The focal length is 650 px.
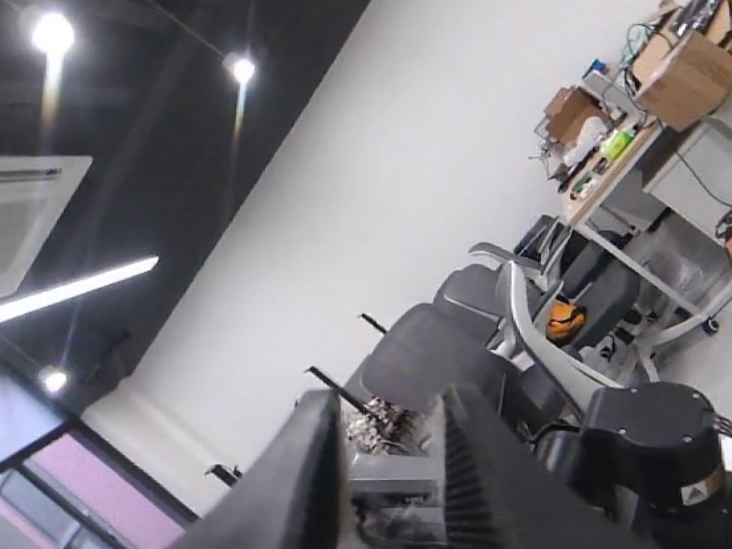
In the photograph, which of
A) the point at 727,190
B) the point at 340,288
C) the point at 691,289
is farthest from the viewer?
the point at 340,288

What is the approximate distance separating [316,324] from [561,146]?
1496mm

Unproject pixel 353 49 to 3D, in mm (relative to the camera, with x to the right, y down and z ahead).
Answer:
(-62, -1110, 3197)

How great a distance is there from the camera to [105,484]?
128.84 inches

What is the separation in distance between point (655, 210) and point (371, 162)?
1.332 metres

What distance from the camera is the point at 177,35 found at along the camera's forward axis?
3.353 metres

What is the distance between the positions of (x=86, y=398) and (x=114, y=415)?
212 mm

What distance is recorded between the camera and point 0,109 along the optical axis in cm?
286.3

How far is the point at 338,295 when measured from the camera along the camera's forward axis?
3.341m

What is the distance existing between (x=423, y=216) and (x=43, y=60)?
1835mm

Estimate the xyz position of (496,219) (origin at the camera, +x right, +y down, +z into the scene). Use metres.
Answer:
(0.631, -0.266, 3.113)

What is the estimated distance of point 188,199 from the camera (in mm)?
3546

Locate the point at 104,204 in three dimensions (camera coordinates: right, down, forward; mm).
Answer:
(-1453, -388, 3662)

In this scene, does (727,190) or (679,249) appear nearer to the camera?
(727,190)

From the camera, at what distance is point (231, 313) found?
3.510 meters

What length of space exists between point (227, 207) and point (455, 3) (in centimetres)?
155.1

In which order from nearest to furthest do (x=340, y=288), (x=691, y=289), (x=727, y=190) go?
(x=727, y=190), (x=691, y=289), (x=340, y=288)

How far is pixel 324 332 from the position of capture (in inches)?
133.04

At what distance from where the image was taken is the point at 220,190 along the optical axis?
3.491m

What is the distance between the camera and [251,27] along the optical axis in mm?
3325

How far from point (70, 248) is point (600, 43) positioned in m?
2.984

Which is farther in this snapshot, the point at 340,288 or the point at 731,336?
the point at 340,288

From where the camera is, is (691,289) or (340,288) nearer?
(691,289)
